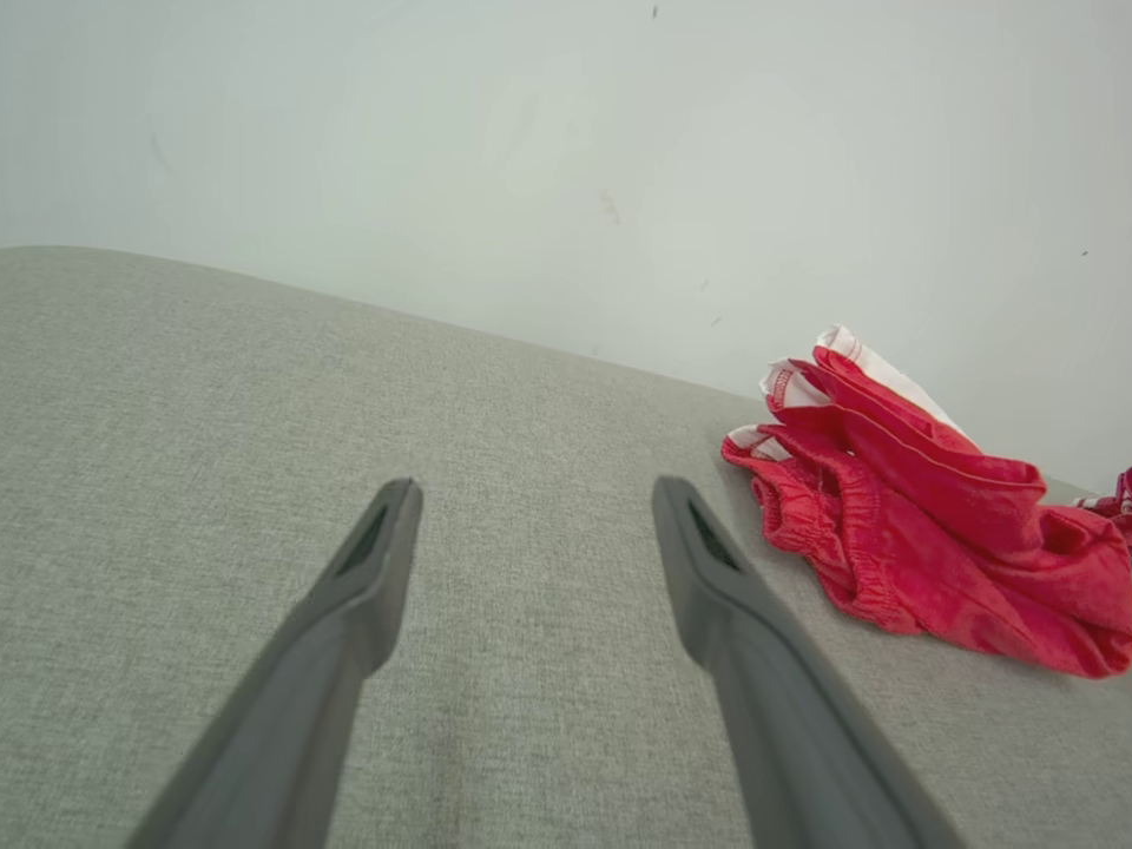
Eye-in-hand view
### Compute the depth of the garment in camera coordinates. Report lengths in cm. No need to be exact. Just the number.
25

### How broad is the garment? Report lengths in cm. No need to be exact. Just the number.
9

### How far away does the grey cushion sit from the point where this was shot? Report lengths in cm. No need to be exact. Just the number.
21

